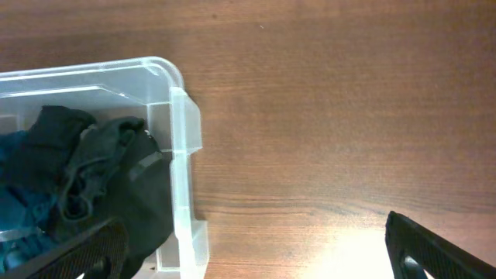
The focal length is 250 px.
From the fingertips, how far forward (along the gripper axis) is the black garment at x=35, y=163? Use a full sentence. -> Moving straight along its axis, the tool tip reaches the level of the black garment at x=35, y=163 after 7.1 in.
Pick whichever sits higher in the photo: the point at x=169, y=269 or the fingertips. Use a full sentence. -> In the photo, the fingertips appear higher than the point at x=169, y=269.
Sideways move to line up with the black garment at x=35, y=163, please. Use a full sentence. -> The lateral move that lines the hand up with the black garment at x=35, y=163 is 9.8 in to the left.
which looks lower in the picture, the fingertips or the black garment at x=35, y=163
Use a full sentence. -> The fingertips are lower in the picture.
